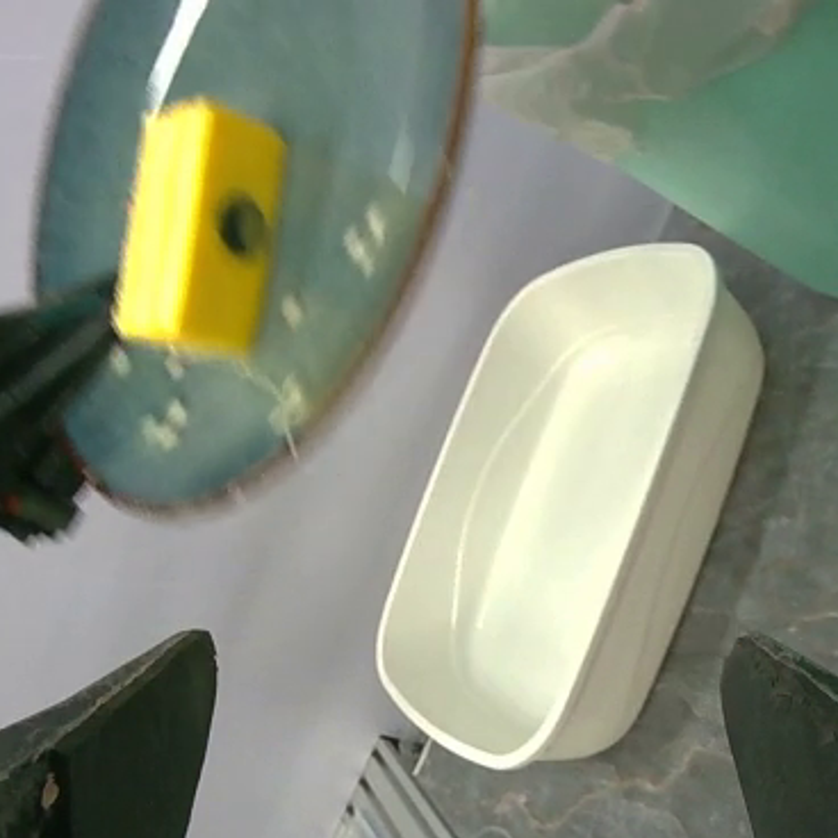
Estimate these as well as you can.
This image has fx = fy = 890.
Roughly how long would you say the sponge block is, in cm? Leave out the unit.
6.8
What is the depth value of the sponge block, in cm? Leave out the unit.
24.3
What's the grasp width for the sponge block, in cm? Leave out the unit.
4.2
